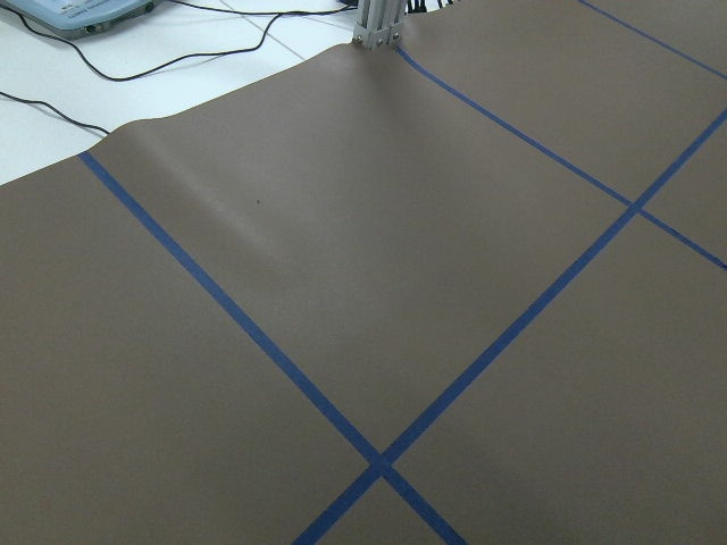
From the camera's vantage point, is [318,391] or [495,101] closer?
[318,391]

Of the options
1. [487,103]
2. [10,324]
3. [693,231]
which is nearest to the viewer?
[10,324]

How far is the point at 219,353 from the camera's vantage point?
0.396m

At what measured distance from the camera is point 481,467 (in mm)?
372

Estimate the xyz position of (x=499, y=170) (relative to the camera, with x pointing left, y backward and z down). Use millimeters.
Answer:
(-147, -572, -113)

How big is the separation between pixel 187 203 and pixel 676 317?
1.504 feet

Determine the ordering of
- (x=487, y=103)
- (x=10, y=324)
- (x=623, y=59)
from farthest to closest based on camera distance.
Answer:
(x=623, y=59) → (x=487, y=103) → (x=10, y=324)

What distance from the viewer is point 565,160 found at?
1.966 ft

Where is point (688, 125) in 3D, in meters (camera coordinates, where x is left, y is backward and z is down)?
(-0.424, -0.684, -0.194)

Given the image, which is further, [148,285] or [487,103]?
[487,103]

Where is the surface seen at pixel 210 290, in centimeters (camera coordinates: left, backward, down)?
(12.4, -42.9, 1.3)

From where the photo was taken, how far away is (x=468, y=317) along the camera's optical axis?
0.449 metres

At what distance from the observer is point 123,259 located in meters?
0.434

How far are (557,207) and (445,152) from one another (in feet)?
0.431

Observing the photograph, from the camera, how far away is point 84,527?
31.5 cm

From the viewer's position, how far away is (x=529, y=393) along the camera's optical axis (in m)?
0.413

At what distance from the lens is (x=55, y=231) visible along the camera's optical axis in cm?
44.2

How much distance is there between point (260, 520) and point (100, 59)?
0.717 metres

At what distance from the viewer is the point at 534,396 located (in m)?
0.412

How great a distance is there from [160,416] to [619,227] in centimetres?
46.7

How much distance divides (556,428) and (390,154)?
1.039ft

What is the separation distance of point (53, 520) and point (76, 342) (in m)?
0.123

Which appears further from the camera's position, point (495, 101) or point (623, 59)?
point (623, 59)
